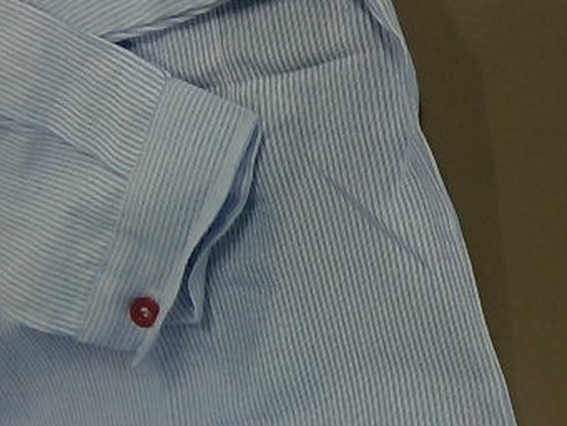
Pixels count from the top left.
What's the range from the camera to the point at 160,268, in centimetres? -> 34.0cm
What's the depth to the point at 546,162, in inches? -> 10.7in
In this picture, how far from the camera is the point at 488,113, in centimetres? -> 27.6cm
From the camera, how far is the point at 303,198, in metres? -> 0.308m
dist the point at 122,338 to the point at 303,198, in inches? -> 4.4in
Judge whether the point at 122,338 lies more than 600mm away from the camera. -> no
